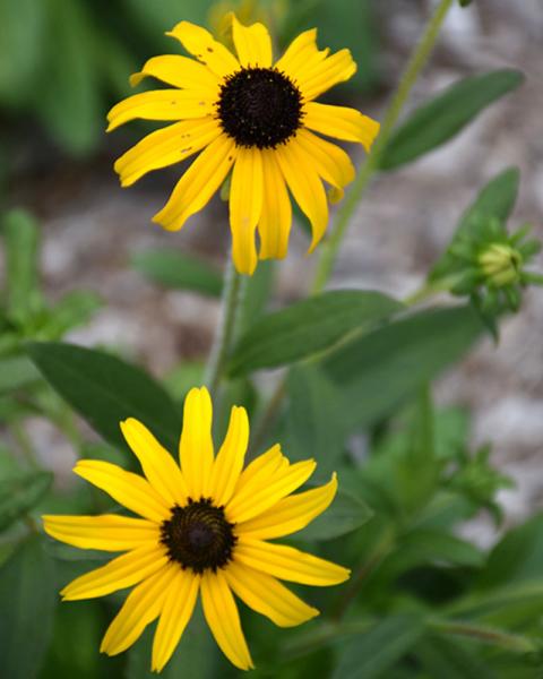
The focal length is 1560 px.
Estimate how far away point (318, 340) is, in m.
0.344
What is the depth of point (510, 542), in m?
0.428
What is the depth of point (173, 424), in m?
0.344
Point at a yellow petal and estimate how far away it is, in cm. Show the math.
Pixel: (246, 207)
Opposite edges: (242, 273), (248, 148)
Apparent size = √((248 − 242)² + (273 − 148)²) = 125 px
Actual size ≈ 2.3 cm
Depth = focal length × actual size ÷ apparent size = 1560 × 2.3 ÷ 125 = 28.7 cm
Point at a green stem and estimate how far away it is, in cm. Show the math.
Pixel: (224, 327)
Opposite edges: (212, 394), (231, 257)
Apparent size = √((231 − 212)² + (394 − 257)²) = 138 px
Actual size ≈ 3.0 cm
Depth = focal length × actual size ÷ apparent size = 1560 × 3.0 ÷ 138 = 33.9 cm
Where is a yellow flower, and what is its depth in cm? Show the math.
Pixel: (199, 535)
Opposite edges: (52, 535), (330, 501)
Apparent size = √((330 − 52)² + (535 − 501)²) = 280 px
Actual size ≈ 5.1 cm
Depth = focal length × actual size ÷ apparent size = 1560 × 5.1 ÷ 280 = 28.4 cm
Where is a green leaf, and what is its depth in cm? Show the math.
Pixel: (308, 328)
Opposite edges: (231, 360), (387, 297)
Apparent size = √((387 − 231)² + (360 − 297)²) = 168 px
Actual size ≈ 3.8 cm
Depth = focal length × actual size ÷ apparent size = 1560 × 3.8 ÷ 168 = 35.3 cm
